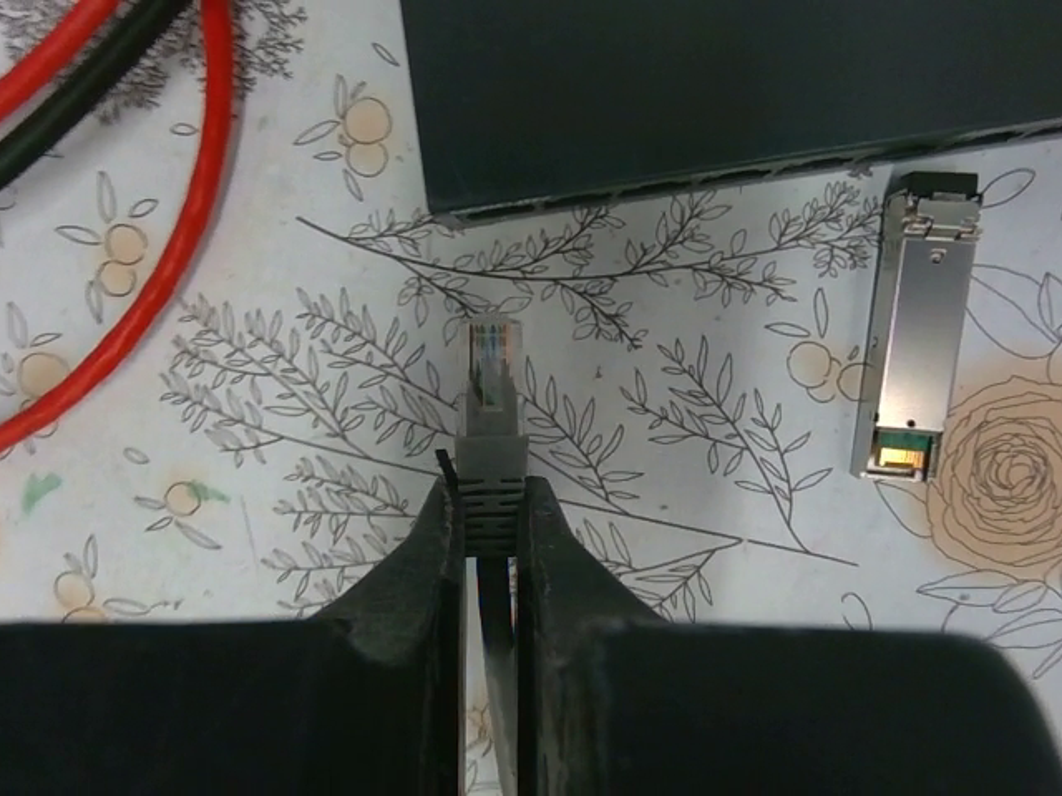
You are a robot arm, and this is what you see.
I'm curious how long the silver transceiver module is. Roughly 5.9 cm.
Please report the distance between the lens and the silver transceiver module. Roughly 13.5 cm.
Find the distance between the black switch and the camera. Roughly 11.9 cm.
